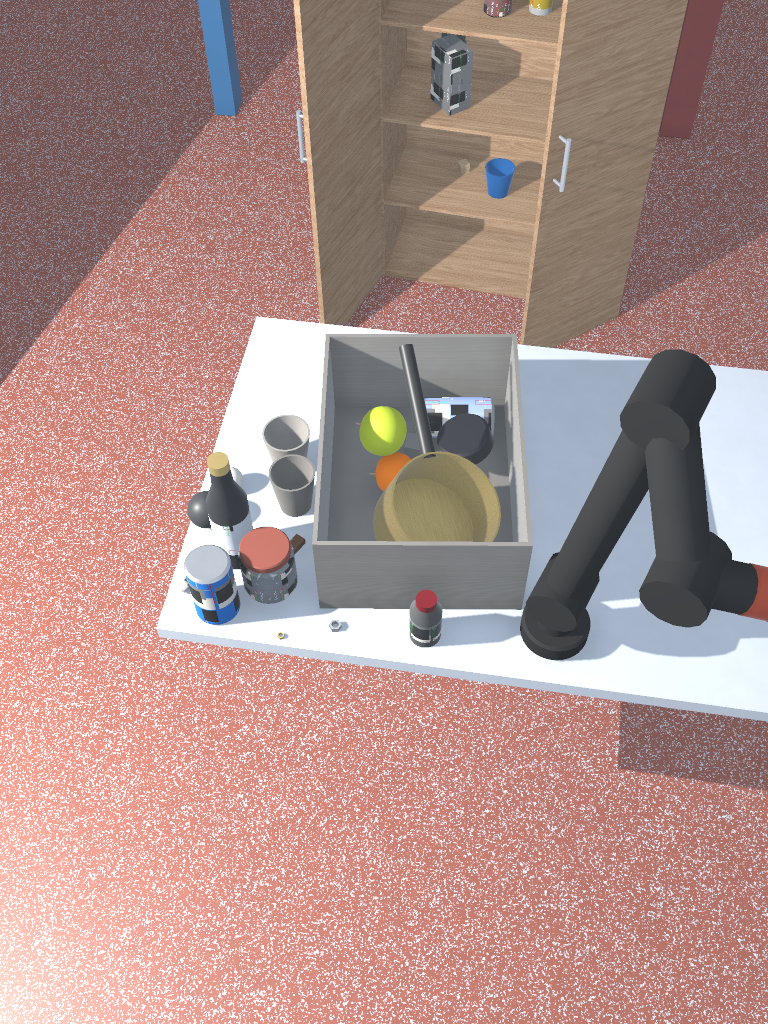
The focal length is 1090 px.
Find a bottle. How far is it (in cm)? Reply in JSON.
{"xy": [227, 507], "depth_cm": 154.3}
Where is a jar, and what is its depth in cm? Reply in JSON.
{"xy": [267, 565], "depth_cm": 155.2}
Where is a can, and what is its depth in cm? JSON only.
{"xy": [466, 437], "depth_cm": 169.9}
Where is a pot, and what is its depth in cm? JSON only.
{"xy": [435, 487], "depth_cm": 168.9}
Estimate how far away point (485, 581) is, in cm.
155.4
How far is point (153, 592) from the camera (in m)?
2.580
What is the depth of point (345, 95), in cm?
255.4
